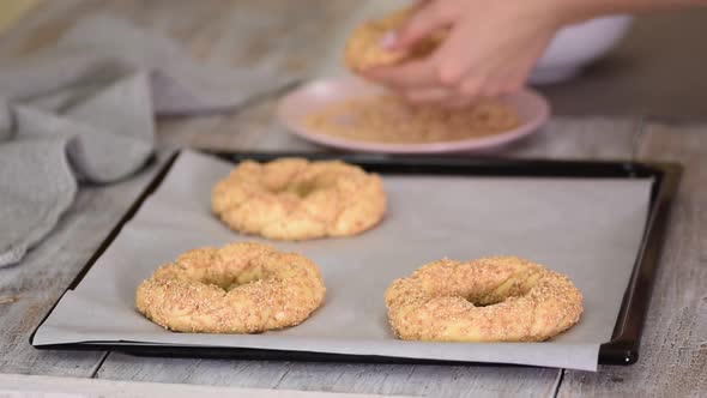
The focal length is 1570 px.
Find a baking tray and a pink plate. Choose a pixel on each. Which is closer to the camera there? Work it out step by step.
Baking tray: at (442, 167), depth ≈ 107.6 cm
Pink plate: at (361, 88), depth ≈ 123.4 cm
Comparison: 107.6 < 123.4
Closer to the camera: baking tray
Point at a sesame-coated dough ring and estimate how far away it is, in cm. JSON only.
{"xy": [483, 302], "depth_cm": 89.3}
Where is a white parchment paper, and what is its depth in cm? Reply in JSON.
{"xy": [385, 257], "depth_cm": 96.7}
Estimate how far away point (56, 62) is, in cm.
119.9
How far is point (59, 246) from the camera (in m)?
0.994
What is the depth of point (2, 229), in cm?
99.4
